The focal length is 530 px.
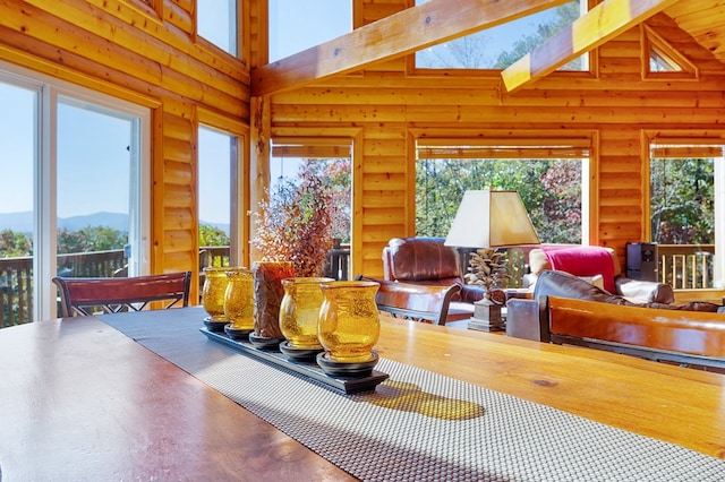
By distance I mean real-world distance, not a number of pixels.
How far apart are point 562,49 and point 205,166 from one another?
330cm

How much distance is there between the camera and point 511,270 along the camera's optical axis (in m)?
5.61

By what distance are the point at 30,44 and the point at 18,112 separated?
15.0 inches

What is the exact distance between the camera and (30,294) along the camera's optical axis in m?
3.06

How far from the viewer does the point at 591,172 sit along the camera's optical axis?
6.02 metres

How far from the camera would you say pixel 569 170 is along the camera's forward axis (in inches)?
249

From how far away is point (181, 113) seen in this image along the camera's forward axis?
4.38 m

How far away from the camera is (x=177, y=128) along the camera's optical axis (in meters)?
4.31

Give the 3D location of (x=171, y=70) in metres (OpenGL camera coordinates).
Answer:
(-1.52, 1.36, -4.24)

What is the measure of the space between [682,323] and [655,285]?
400 cm

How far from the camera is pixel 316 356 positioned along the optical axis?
3.26 feet

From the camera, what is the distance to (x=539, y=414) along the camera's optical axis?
79 centimetres

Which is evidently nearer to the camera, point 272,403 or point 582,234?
point 272,403

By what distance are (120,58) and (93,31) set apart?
0.90 feet

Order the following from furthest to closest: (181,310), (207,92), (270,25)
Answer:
1. (270,25)
2. (207,92)
3. (181,310)

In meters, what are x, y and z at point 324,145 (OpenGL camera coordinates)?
(-0.41, 1.03, -5.72)

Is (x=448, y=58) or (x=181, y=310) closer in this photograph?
(x=181, y=310)

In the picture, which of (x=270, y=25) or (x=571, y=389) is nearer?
(x=571, y=389)

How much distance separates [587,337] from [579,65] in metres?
5.65

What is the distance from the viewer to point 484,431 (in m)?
0.73

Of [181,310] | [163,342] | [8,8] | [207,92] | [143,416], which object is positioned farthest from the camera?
[207,92]

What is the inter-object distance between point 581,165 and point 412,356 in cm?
570

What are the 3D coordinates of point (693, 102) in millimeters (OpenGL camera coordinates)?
(3796, 1590, -6102)
